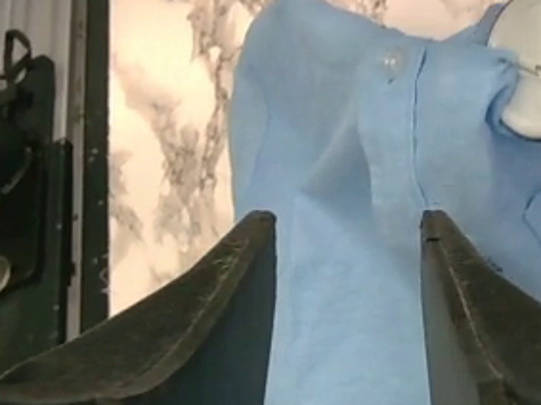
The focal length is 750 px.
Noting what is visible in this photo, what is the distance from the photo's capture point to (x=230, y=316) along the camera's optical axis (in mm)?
108

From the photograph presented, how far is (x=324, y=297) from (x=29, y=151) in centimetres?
30.6

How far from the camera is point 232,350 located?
0.110m

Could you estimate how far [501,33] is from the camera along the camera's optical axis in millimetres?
197

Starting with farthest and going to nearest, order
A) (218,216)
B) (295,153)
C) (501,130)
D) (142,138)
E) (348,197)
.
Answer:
(142,138), (218,216), (295,153), (348,197), (501,130)

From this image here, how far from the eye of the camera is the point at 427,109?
0.214 meters

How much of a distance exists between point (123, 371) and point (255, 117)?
0.361m

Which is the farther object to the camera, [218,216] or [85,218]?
[85,218]

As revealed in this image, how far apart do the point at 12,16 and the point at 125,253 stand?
30.3 cm

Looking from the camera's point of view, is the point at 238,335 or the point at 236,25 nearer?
the point at 238,335

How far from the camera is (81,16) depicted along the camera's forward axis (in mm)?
647

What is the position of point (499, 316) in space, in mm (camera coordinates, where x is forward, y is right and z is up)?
(90, 28, -14)

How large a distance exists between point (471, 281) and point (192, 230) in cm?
37.6

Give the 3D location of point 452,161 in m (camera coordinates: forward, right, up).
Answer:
(0.209, 0.052, 0.012)

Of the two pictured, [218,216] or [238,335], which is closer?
[238,335]

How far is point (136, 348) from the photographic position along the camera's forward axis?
0.286 feet

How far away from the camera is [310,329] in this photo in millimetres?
332

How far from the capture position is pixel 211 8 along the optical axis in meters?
0.556

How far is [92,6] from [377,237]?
1.320 ft

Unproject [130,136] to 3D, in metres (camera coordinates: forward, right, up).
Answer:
(0.536, -0.095, 0.047)

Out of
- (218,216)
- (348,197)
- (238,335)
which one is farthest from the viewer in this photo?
(218,216)

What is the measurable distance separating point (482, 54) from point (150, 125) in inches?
14.25

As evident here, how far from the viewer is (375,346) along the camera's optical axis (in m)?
0.313
